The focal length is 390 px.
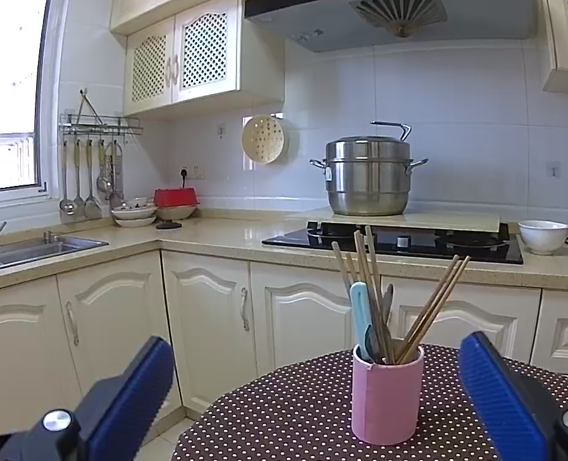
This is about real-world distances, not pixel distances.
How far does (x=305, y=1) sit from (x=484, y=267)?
2.926ft

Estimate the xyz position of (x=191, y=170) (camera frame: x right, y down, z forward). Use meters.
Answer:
(-0.501, -0.322, 2.043)

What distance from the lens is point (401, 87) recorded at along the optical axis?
4.598ft

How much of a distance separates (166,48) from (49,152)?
0.719 metres

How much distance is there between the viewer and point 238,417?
1.525ft

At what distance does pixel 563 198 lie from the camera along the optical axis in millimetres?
1131

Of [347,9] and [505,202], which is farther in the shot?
[505,202]

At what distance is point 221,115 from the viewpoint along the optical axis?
1.891 meters

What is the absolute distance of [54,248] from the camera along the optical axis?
1.267 m

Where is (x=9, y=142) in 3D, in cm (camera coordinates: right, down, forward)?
(-124.7, -39.2, 140.3)

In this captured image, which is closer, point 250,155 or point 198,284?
point 198,284

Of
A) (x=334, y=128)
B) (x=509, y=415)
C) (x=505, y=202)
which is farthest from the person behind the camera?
(x=334, y=128)

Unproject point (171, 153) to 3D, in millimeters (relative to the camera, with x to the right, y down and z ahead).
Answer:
(-633, -427, 2097)

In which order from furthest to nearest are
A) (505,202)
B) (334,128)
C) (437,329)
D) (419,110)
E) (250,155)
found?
(250,155) → (334,128) → (419,110) → (505,202) → (437,329)

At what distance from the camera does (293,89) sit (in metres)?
1.661

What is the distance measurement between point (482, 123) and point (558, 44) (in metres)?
0.467

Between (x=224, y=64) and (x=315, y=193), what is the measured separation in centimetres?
66.9

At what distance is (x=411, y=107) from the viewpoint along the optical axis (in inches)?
54.85

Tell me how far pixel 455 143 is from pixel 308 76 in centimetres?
69.8

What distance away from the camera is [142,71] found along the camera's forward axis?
1715 mm

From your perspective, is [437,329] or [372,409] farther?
[437,329]

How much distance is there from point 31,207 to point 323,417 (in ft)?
5.104

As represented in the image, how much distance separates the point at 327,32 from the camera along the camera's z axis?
1.341m
